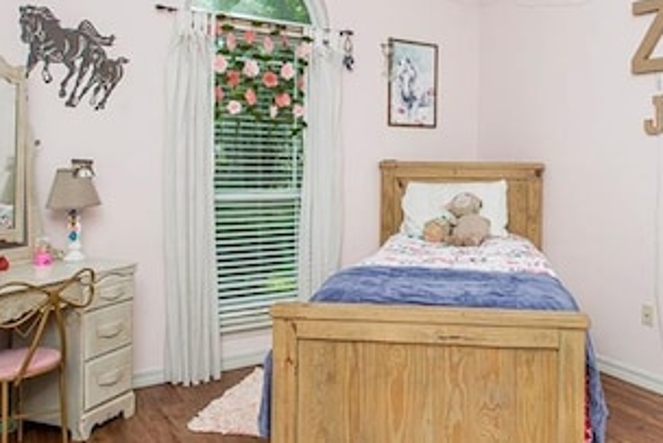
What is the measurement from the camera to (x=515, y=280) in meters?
2.27

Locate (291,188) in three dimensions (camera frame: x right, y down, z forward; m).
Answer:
(-0.21, -0.21, 3.62)

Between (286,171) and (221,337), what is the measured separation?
3.30ft

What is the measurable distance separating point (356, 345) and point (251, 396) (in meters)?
1.35

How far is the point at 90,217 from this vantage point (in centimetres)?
316

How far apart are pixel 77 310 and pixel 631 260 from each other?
2.66m

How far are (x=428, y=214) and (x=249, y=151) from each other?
43.3 inches

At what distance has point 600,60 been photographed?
3.07 meters

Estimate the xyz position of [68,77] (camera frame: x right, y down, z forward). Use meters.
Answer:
(-1.23, -0.71, 3.03)

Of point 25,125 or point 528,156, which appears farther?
point 528,156

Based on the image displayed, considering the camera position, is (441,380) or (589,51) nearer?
(441,380)

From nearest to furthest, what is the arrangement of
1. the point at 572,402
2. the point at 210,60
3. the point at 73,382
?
the point at 572,402, the point at 73,382, the point at 210,60

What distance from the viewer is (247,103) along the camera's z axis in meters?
3.41

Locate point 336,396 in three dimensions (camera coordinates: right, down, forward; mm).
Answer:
(38, 555, 1981)

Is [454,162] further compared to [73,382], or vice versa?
[454,162]

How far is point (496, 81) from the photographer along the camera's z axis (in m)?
3.92

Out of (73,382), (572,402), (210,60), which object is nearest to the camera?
(572,402)

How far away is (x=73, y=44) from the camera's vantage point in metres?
3.03

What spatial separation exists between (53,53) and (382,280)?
6.37ft

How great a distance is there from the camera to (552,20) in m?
3.39

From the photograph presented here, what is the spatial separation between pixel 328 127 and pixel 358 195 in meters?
0.48

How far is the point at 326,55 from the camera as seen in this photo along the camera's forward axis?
139 inches

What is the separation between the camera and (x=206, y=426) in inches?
110
